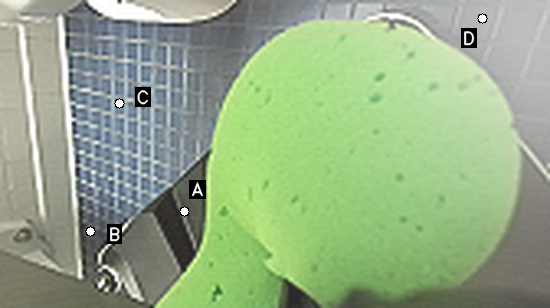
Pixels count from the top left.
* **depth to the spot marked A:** 46.4cm
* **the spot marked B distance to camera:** 104.2cm
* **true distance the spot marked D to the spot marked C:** 85.3cm
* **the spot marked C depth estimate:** 82.6cm
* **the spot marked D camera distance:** 42.3cm
